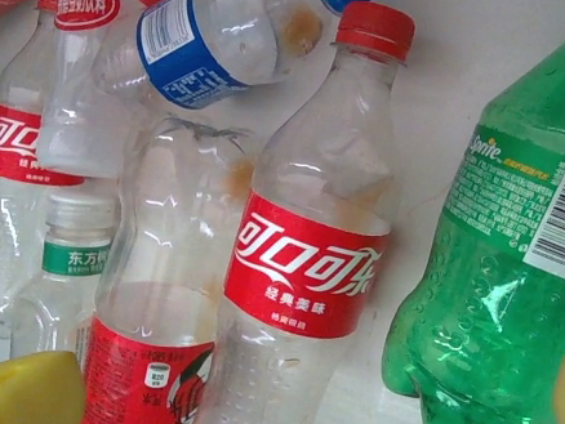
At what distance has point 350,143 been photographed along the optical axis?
0.198 m

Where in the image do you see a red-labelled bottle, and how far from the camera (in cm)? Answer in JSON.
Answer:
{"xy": [302, 275], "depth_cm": 19.2}

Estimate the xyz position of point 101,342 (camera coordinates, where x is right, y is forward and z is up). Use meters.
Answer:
(-0.087, 0.252, -0.063)

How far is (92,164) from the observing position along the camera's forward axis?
1.036 ft

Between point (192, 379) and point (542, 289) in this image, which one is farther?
point (192, 379)

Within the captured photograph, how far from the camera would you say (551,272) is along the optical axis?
5.32 inches

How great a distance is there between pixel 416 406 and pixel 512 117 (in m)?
0.140

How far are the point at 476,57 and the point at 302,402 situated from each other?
0.539 feet

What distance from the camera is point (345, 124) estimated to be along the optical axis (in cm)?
19.9

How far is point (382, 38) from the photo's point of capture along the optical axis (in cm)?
18.9

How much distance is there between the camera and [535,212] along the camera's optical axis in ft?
0.442

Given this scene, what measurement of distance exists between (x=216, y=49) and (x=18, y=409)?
17.8 cm

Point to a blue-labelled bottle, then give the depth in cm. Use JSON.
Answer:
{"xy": [237, 17], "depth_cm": 21.8}

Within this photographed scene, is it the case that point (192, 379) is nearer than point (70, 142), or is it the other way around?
point (192, 379)

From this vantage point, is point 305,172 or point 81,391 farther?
point 305,172

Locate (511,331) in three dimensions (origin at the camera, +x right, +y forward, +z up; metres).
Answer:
(0.067, 0.145, -0.035)

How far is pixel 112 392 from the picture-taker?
9.87 inches

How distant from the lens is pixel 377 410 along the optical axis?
236mm

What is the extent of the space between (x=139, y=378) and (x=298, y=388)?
3.18 inches

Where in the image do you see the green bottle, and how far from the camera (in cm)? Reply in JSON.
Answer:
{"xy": [547, 210], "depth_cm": 13.3}
